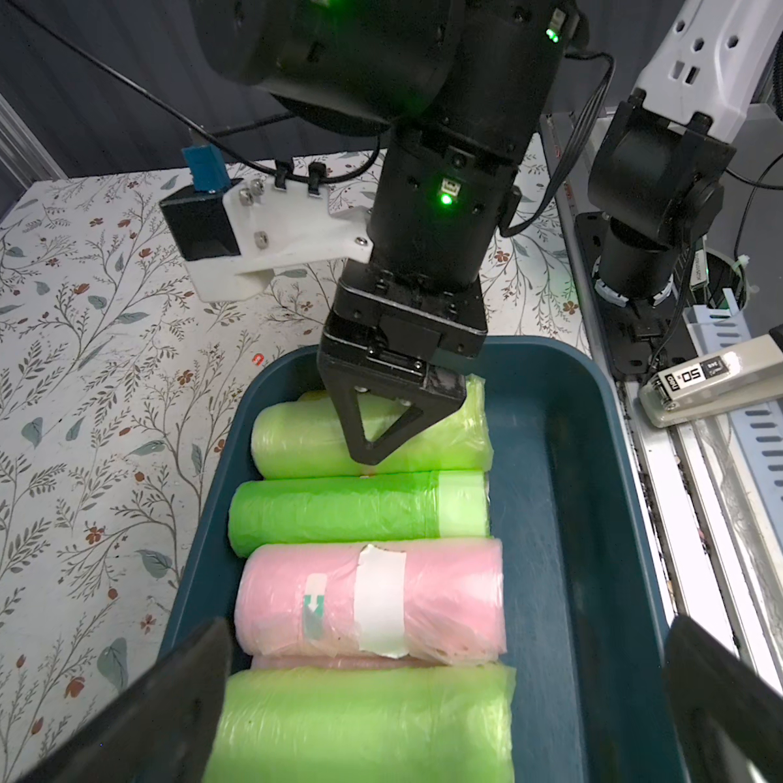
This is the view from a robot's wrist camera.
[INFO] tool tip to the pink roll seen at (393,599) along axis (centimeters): 8.0
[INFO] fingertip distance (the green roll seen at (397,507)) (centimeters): 14.8
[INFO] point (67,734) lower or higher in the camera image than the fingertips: lower
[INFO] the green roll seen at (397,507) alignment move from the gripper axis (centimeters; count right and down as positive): -2.5, 7.5
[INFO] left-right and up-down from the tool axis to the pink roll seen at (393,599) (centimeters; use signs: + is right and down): -2.3, 8.7
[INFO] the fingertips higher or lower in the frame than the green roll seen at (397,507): lower
